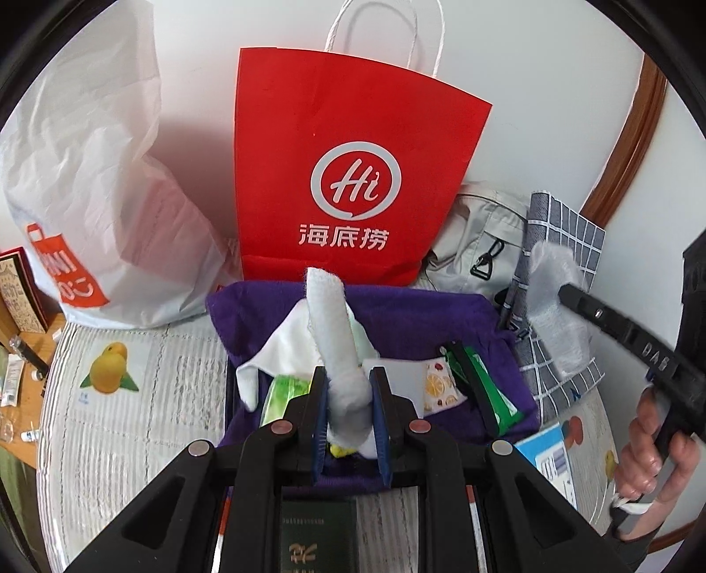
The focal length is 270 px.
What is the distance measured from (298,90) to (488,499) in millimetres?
255

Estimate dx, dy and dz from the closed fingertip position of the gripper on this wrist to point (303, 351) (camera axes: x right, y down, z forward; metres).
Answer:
(-0.041, 0.007, 0.116)

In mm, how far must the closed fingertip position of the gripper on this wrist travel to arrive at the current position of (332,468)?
121

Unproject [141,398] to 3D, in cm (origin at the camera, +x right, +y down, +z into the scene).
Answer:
(-21.2, 9.5, 20.6)

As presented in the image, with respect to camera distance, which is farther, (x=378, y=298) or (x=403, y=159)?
(x=378, y=298)

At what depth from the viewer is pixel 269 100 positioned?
6.31 inches

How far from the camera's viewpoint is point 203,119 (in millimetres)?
234

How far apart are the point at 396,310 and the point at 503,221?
19.0cm

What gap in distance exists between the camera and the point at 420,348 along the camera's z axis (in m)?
0.32

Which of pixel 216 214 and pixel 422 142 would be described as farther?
pixel 216 214

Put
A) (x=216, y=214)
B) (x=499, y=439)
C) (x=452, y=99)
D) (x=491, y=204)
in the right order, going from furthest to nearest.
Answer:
(x=216, y=214)
(x=491, y=204)
(x=499, y=439)
(x=452, y=99)

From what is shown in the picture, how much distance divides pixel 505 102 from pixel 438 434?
445 millimetres

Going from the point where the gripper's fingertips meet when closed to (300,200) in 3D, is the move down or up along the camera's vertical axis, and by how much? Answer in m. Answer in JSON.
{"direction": "up", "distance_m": 0.135}

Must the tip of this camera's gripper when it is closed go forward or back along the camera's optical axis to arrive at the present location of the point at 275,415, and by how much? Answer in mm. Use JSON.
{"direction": "forward", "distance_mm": 72}

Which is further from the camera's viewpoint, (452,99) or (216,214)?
(216,214)

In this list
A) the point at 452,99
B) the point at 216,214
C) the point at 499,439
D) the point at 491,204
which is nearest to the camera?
the point at 452,99

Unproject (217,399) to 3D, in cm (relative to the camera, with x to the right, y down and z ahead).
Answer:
(-12.9, 9.2, 23.4)

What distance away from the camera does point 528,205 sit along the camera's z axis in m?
0.30

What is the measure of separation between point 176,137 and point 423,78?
0.29 metres

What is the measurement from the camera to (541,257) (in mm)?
152

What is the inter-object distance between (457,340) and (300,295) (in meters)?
0.21

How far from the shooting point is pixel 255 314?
0.914 feet

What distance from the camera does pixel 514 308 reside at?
31.6 centimetres

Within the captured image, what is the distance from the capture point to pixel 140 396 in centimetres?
20.8

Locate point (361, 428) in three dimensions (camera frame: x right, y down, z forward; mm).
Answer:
(5, 51, 106)

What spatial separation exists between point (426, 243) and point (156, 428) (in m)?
0.36

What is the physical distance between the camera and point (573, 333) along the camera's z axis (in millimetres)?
153
